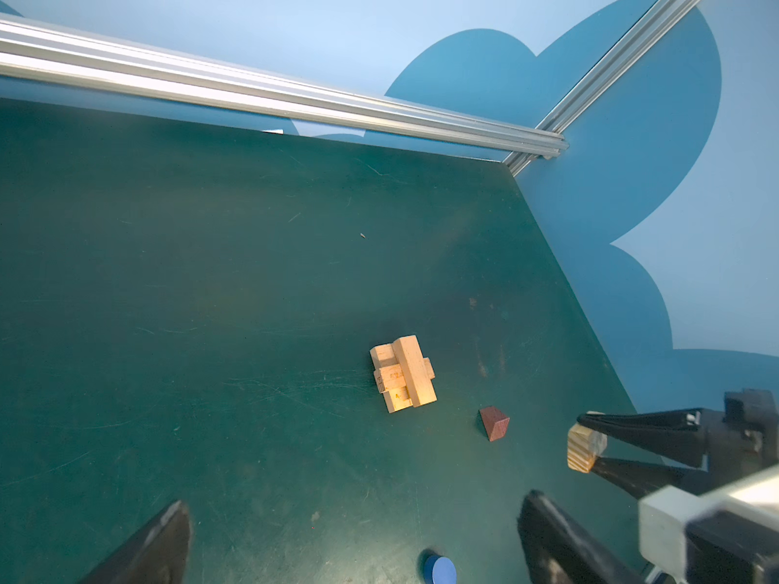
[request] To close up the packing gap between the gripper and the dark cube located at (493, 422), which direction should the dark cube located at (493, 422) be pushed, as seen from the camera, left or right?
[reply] left
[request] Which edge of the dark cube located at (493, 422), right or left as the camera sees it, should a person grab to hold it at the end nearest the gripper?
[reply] left
